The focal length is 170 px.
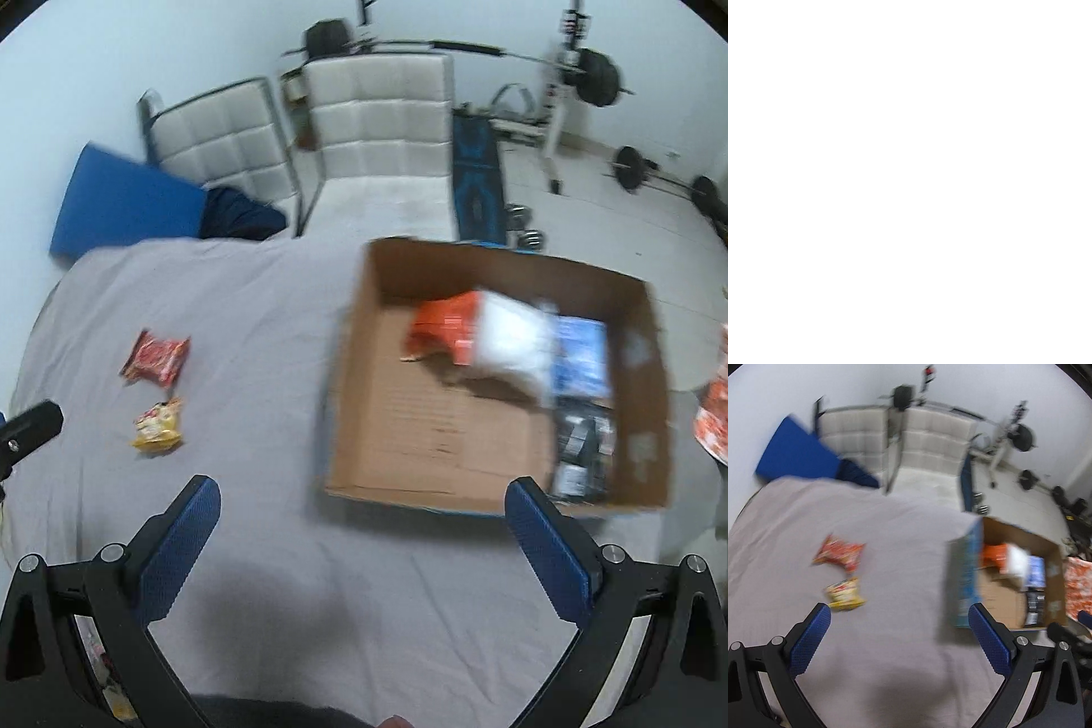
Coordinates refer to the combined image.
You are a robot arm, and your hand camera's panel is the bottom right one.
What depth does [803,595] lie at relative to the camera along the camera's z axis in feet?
1.14

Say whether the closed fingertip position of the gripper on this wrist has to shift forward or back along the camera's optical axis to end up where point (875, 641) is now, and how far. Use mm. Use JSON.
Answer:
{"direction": "forward", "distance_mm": 203}

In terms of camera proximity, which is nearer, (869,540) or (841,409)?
(869,540)

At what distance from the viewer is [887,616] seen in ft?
1.19

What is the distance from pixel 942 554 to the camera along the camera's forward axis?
1.471 ft

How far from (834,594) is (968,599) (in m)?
0.29

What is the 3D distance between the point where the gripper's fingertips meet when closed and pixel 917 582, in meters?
0.29

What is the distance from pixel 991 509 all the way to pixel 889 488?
45.53 inches

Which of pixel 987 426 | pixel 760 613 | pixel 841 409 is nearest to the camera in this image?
pixel 760 613

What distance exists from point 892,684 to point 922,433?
1108 millimetres

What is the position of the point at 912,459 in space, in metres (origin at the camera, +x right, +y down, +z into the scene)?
(0.022, -0.545, 0.992)

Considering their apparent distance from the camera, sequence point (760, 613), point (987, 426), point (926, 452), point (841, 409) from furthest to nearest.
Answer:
point (987, 426) → point (926, 452) → point (841, 409) → point (760, 613)

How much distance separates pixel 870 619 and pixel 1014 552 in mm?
409

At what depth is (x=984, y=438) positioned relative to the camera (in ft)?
5.49

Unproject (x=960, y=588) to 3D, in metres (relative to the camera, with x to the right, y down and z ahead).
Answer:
(0.129, 0.105, 0.416)

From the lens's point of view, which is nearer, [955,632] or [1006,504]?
[955,632]

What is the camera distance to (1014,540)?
0.43 metres

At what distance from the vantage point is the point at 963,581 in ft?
1.30

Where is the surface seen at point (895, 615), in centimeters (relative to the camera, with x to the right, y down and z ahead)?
(-3.1, 15.8, 36.6)

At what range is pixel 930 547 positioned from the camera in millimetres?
454

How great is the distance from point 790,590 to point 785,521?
0.21 meters

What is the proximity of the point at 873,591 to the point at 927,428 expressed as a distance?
904mm

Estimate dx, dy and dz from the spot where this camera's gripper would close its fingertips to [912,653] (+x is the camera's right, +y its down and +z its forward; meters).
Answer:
(0.019, 0.199, 0.203)

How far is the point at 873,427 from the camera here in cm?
74.8

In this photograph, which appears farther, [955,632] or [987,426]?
[987,426]

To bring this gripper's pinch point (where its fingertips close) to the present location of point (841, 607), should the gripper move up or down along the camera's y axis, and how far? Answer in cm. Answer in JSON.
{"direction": "down", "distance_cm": 9.6}

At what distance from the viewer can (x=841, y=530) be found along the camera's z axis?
437 millimetres
